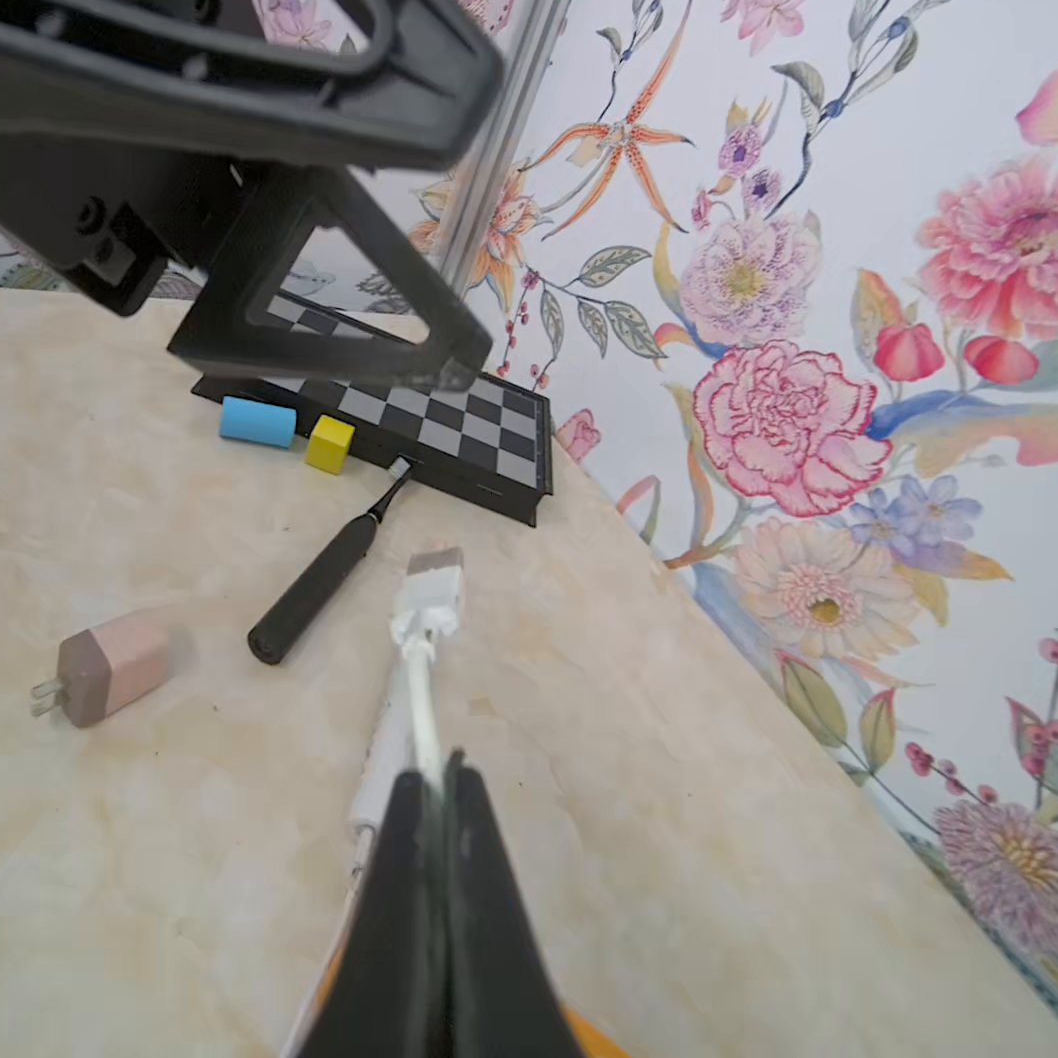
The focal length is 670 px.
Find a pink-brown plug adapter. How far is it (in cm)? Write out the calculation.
Location: (110, 666)
Edge pixels: (78, 633), (120, 707)
Span in pixels = √((120 − 78)² + (707 − 633)²) = 85 px
Real span ≈ 4.0 cm
Distance from the camera = focal length × real span ÷ span in pixels = 670 × 4.0 ÷ 85 = 31.5 cm
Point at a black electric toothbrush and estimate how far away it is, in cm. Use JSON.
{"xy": [327, 578], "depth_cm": 43.6}
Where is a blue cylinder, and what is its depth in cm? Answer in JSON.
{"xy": [256, 420], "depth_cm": 52.7}
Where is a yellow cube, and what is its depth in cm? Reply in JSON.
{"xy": [330, 443], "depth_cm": 53.3}
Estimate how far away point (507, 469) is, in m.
0.576
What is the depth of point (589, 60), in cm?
70.3
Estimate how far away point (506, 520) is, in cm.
58.3
